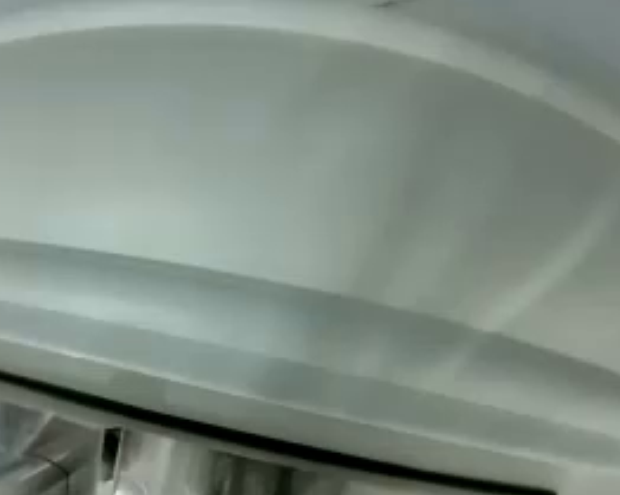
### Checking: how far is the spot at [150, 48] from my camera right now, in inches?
Roughly 3.6 inches.

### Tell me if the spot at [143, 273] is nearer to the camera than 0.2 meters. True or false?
True.

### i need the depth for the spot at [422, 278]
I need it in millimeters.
Roughly 94 millimeters.

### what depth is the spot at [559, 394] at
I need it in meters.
Roughly 0.095 meters.

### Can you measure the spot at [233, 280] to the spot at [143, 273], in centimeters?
Roughly 2.5 centimeters.

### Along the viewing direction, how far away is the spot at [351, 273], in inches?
Roughly 3.7 inches.

